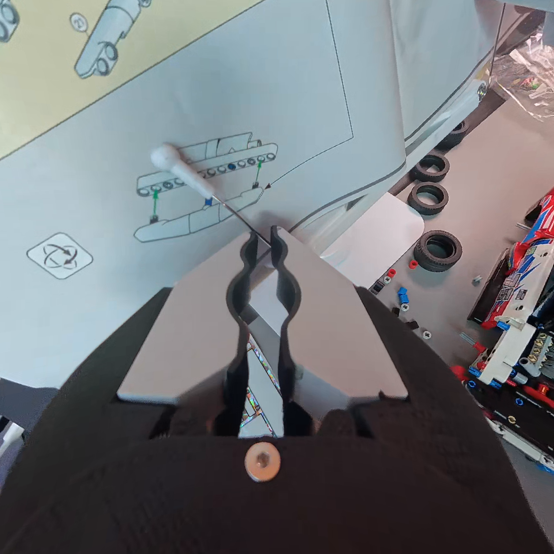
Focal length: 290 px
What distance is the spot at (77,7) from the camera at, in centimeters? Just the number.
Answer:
8.0
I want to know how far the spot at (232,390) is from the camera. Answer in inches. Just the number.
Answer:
2.9
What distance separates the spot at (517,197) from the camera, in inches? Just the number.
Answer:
14.5
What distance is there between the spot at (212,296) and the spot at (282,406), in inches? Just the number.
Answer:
9.0
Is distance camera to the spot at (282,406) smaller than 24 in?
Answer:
Yes
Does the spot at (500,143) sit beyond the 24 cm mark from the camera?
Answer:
Yes
